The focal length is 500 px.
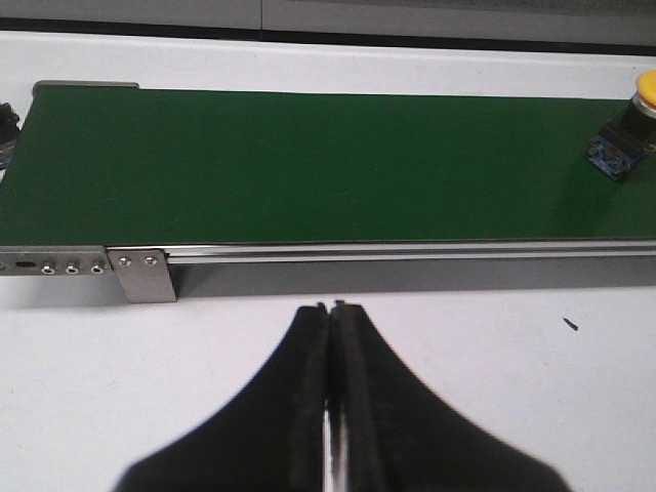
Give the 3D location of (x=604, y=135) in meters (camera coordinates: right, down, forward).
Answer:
(0.207, -0.066, 0.381)

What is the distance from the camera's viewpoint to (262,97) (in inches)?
15.95

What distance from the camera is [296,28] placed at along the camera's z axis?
1.842 ft

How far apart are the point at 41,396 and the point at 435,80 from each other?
1.510ft

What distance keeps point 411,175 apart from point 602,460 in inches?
9.04

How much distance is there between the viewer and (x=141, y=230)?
0.321 m

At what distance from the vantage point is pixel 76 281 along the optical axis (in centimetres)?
37.0

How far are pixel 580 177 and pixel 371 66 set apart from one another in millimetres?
261

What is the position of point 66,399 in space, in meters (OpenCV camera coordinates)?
(-0.167, 0.112, 0.322)

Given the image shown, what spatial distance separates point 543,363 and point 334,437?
1.061 ft

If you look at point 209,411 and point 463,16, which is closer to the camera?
point 209,411

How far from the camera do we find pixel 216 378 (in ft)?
1.114

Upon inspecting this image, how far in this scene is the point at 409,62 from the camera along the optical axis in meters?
0.565

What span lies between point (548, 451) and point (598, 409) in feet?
0.169

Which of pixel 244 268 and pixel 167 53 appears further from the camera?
pixel 167 53

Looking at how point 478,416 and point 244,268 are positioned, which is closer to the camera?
point 478,416

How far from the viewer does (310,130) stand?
1.276ft

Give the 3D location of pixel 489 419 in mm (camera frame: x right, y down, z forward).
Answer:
(109, 133, 344)

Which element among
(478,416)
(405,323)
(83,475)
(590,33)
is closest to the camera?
(83,475)

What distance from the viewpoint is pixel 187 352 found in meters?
0.348

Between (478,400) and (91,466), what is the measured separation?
0.821ft

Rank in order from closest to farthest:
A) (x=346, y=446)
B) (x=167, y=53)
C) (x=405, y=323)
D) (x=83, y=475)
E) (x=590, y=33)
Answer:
(x=346, y=446) → (x=83, y=475) → (x=405, y=323) → (x=167, y=53) → (x=590, y=33)

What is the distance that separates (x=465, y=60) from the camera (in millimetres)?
576
